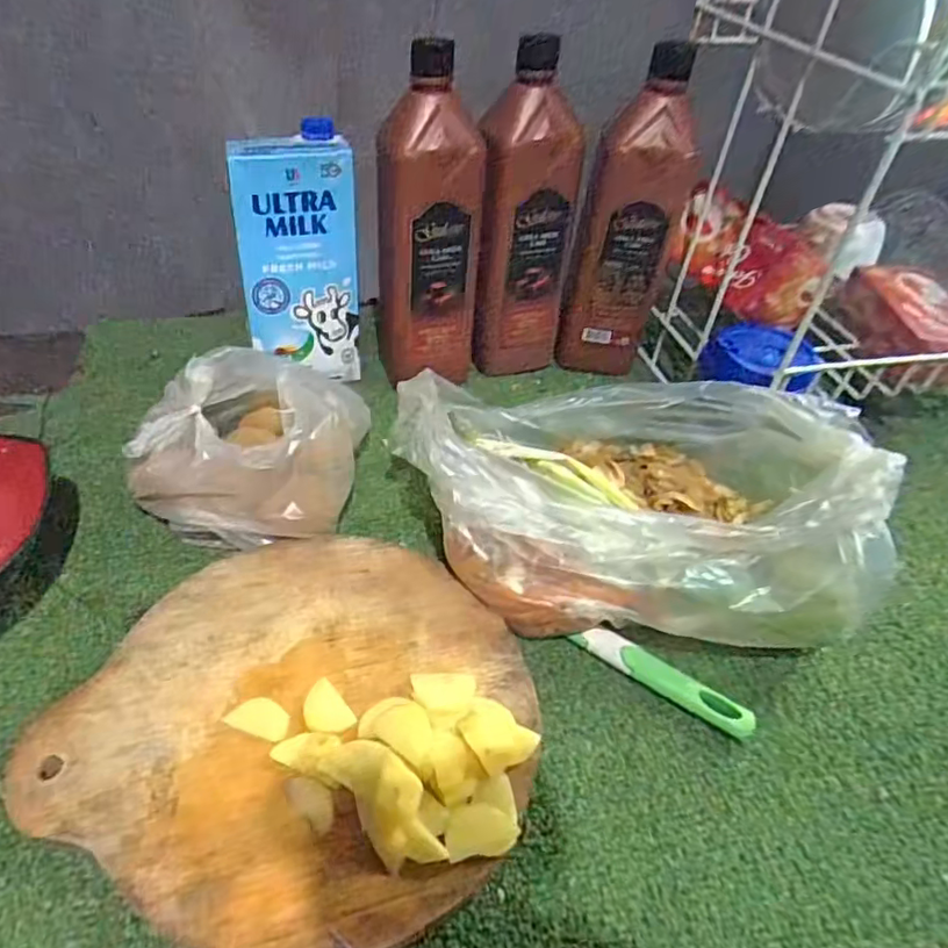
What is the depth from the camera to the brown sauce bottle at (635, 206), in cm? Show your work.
Edge pixels: (678, 38), (594, 372)
Physical size across the view: about 28.6 cm
Size in the image = sqrt((678 - 594)^2 + (372 - 38)^2) = 344 px
Focal length: about 670 px
Depth = focal length * physical size / size in the image = 670 * 28.6 / 344 = 55.7 cm
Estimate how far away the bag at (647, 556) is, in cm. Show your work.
Edge pixels: (390, 447), (905, 473)
Physical size across the view: about 32.8 cm
Size in the image = sqrt((905 - 390)^2 + (473 - 447)^2) = 516 px
Depth = focal length * physical size / size in the image = 670 * 32.8 / 516 = 42.6 cm
